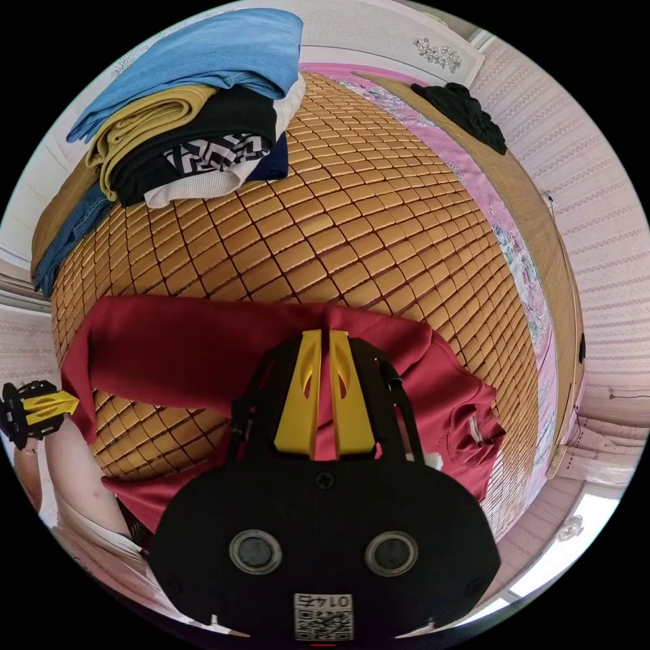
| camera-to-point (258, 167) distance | 16 cm |
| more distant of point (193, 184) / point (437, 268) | Point (437, 268) |
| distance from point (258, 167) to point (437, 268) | 25 cm |
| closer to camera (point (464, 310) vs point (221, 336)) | Point (221, 336) |
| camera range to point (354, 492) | 4 cm |
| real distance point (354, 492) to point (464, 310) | 27 cm |
